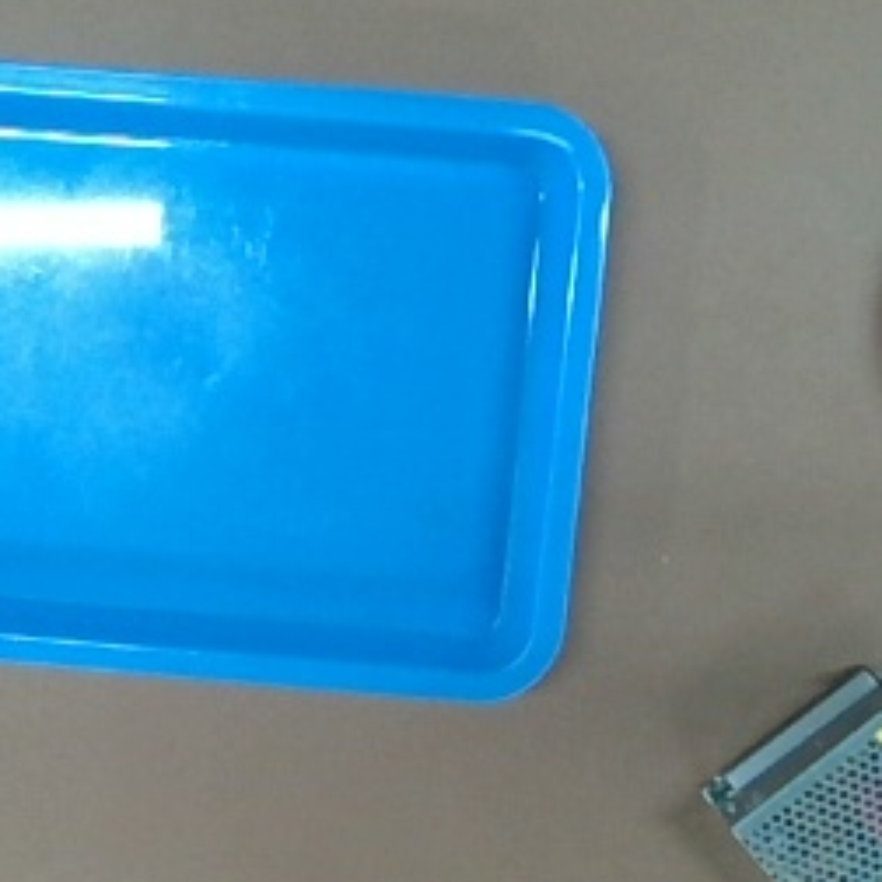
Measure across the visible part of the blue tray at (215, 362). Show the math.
Real size: about 26.3 cm
Opposite edges: (189, 674), (234, 81)
Size in pixels = sqrt((234 - 189)^2 + (674 - 81)^2) = 595 px
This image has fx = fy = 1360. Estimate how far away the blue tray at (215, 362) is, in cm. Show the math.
Distance = focal length * real size / size in pixels = 1360 * 26.3 / 595 = 60.1 cm
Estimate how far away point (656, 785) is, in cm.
64.9
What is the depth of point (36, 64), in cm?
58.8
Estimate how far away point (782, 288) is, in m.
0.618
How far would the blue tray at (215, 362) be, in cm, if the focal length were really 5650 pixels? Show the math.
Distance = focal length * real size / size in pixels = 5650 * 26.3 / 595 = 249.7 cm
